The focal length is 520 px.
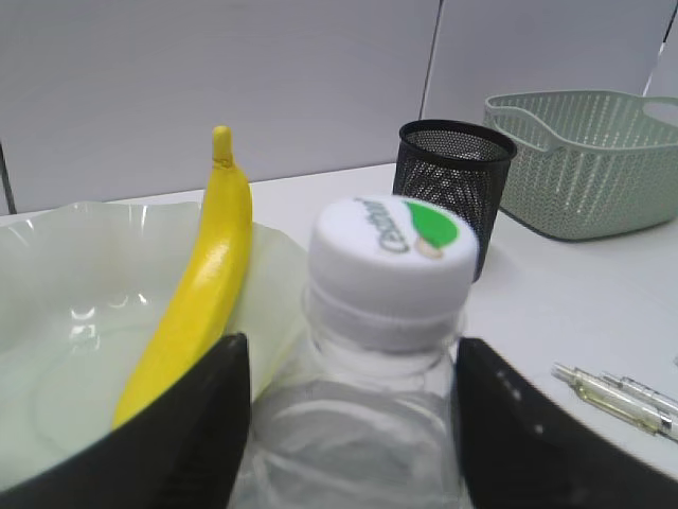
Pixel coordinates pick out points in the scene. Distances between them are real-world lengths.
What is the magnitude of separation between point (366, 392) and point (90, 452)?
0.050 m

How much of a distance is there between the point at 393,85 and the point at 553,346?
1.044ft

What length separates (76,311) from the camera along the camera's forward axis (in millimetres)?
310

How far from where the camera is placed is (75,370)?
0.280m

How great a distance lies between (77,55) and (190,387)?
375 mm

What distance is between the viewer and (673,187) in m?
0.456

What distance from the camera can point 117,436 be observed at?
7.8 centimetres

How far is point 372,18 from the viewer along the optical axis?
19.44 inches

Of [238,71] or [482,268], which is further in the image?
[238,71]

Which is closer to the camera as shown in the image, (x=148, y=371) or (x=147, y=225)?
(x=148, y=371)

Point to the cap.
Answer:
[392, 260]

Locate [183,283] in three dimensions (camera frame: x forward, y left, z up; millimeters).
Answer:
(284, 84, -26)

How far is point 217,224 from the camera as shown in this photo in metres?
0.301

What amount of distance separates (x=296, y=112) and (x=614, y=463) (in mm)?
463

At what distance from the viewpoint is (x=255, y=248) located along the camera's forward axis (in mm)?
313

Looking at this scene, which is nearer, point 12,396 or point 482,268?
point 12,396

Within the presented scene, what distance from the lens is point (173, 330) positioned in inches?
10.28

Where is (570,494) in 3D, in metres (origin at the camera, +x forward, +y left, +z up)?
(0.064, -0.028, -0.032)
